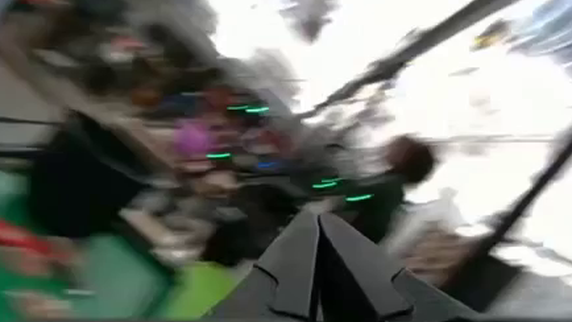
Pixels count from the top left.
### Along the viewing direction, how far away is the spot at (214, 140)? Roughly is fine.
The camera is 218 cm from the spot at (214, 140).

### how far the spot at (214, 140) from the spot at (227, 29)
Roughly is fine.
About 282 cm.

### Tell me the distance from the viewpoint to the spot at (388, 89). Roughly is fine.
Its depth is about 380 cm.

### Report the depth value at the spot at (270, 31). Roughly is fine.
About 460 cm from the camera.

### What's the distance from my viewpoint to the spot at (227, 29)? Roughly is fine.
Estimated at 465 cm.

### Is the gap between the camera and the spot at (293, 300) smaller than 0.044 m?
no

